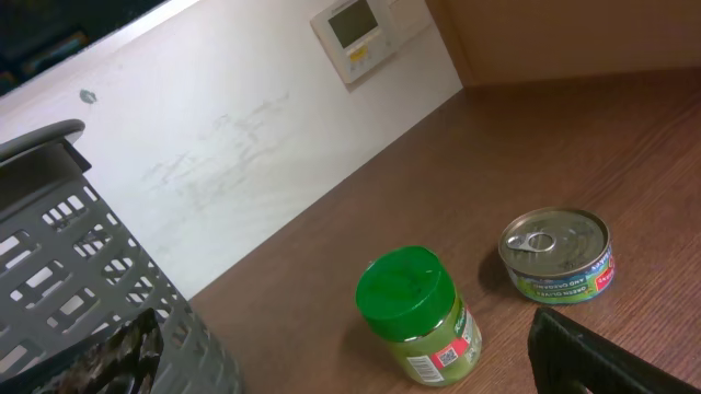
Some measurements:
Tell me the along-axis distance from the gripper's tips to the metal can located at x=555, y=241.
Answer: About 162 mm.
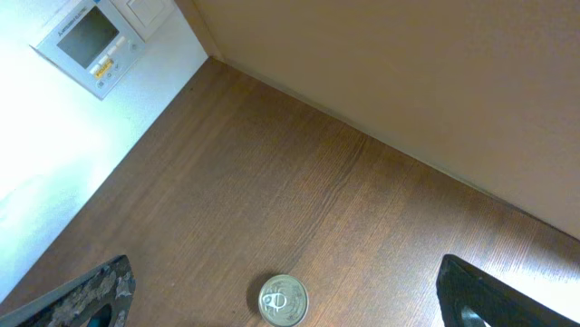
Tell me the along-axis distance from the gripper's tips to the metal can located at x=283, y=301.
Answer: About 245 mm.
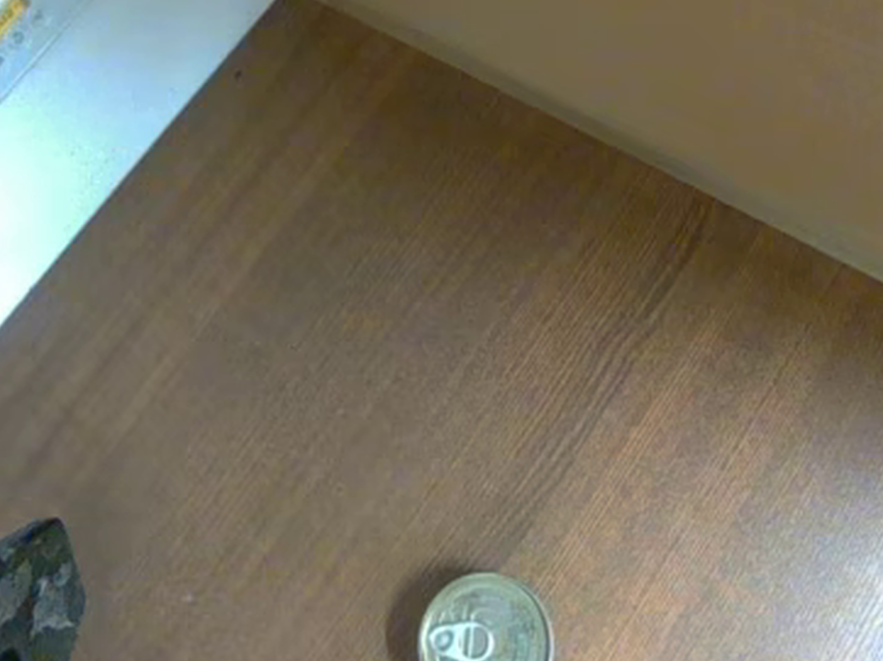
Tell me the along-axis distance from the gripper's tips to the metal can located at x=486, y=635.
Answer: About 247 mm.
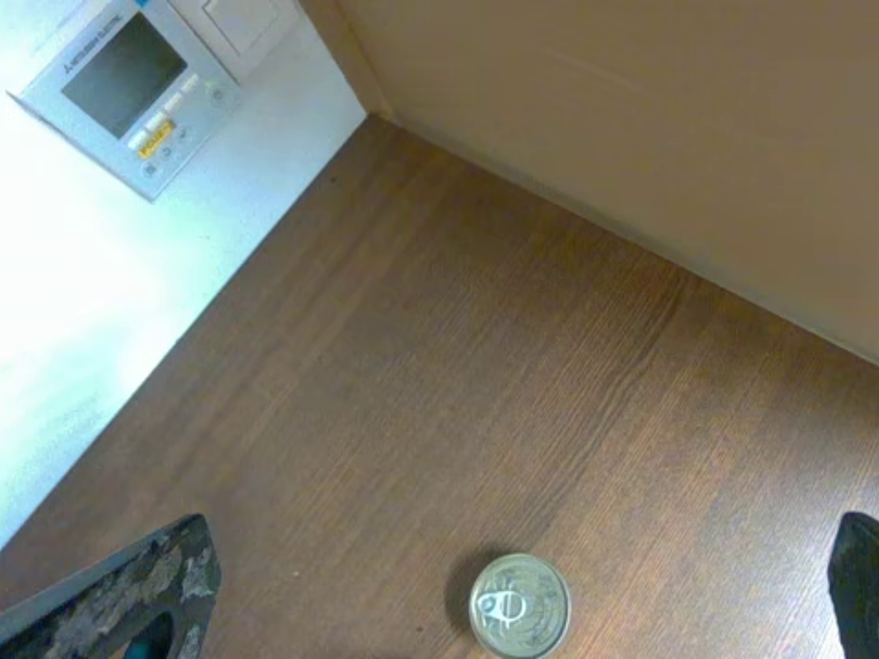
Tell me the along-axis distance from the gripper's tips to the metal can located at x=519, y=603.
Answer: About 246 mm.
